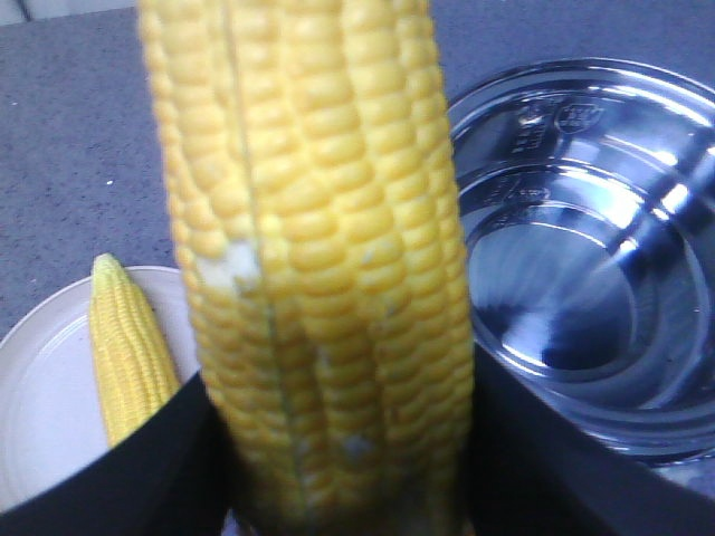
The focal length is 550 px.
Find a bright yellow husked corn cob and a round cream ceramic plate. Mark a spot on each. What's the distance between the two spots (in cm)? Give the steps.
Bright yellow husked corn cob: at (298, 108), depth ~ 7.5 cm
Round cream ceramic plate: at (53, 436), depth ~ 37.1 cm
Gap across the image ~ 23.7 cm
Depth gap = 37.1 - 7.5 = 29.6 cm
Distance = sqrt(gap across the image**2 + depth gap**2) = sqrt(23.7**2 + 29.6**2) = 37.9 cm
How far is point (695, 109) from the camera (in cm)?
34.9
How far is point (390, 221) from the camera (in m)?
0.081
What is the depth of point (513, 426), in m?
0.085
